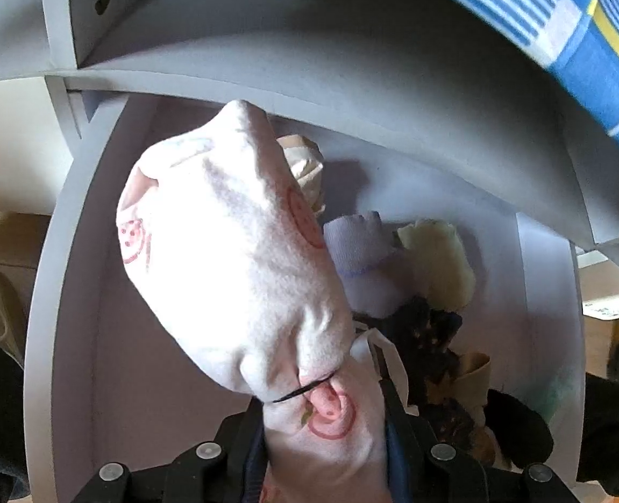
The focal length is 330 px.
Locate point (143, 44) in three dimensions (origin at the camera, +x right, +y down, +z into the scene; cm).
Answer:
(-9.8, -12.7, 15.1)

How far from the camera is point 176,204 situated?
82 millimetres

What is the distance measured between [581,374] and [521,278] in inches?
5.38

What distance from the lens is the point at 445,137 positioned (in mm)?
211

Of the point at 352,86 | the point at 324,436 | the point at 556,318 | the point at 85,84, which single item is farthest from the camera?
the point at 556,318

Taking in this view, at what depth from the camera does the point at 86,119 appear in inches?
6.26

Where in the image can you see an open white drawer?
[69,302]

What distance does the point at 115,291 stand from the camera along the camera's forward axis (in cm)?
17.4

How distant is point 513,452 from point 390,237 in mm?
223

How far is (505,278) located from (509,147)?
0.456 feet

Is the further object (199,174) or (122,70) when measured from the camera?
(122,70)

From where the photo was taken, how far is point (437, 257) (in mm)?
262

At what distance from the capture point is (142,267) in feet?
0.272

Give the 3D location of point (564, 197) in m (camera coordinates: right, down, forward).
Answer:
(0.272, -0.070, 0.275)

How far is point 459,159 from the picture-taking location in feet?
0.690

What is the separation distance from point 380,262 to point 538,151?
224 millimetres

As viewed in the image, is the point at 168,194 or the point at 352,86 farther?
the point at 352,86

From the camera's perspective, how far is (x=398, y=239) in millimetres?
266
